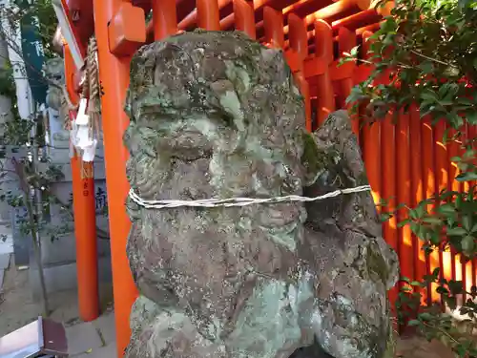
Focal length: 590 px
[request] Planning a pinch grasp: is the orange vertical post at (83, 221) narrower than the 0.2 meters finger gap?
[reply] Yes.
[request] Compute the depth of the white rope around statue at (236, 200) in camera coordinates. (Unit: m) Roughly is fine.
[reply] In camera coordinates, the white rope around statue at (236, 200) has a depth of 1.5 meters.
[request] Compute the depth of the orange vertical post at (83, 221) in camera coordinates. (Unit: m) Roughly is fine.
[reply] The distance between the lens and the orange vertical post at (83, 221) is 3.4 meters.
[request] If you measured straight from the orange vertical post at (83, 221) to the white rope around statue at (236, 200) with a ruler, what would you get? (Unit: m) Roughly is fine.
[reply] The vector from the orange vertical post at (83, 221) to the white rope around statue at (236, 200) has a length of 2.1 meters.
